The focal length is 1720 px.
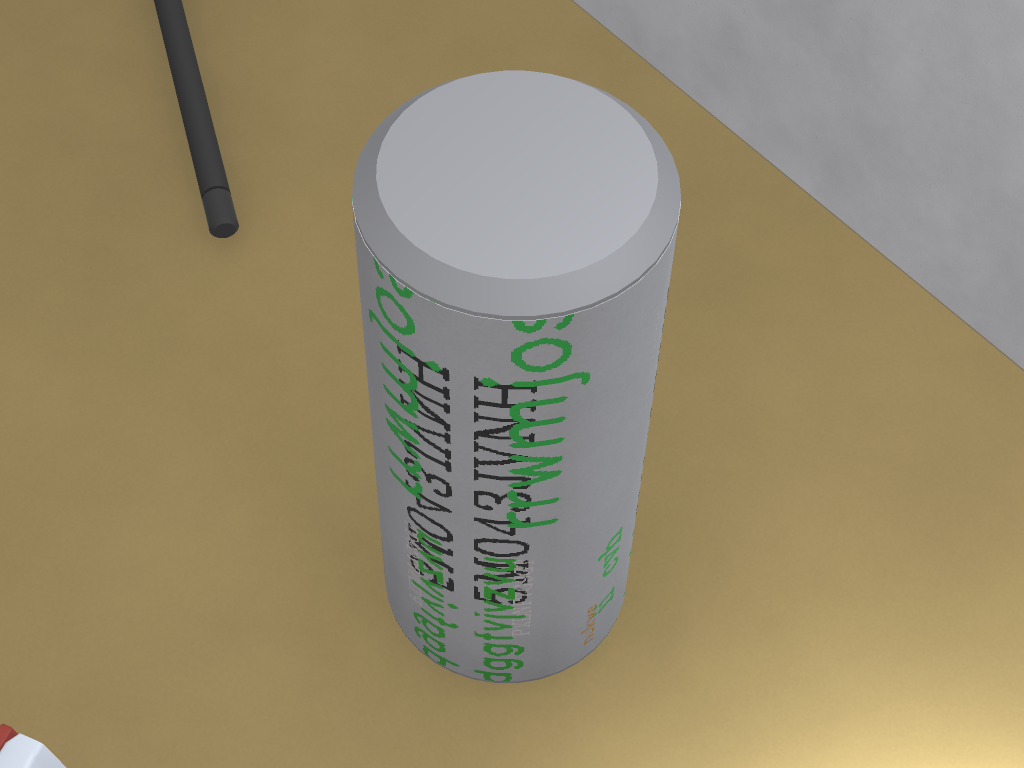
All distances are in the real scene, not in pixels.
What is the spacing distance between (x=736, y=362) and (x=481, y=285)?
0.555 ft

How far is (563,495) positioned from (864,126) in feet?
2.15

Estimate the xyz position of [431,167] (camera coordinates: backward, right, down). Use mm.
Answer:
(-275, -13, -34)

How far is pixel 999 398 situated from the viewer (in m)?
0.41

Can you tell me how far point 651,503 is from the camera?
396 mm

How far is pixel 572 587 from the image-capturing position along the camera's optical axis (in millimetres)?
338

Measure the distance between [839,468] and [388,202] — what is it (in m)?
0.17

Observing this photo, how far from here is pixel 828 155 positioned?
95.6cm

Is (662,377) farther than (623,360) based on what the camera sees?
Yes

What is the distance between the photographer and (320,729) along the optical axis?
36.2 cm

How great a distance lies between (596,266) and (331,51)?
238 mm

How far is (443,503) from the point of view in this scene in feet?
1.02

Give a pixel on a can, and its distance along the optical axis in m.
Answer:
(511, 360), 0.272 m

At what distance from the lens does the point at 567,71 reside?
0.48m

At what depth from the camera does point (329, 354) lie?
42.0cm

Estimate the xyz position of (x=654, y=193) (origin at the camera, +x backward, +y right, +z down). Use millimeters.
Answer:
(-272, 23, -30)

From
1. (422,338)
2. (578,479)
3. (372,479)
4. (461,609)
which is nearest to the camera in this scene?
(422,338)

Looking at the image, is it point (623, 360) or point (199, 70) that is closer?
point (623, 360)
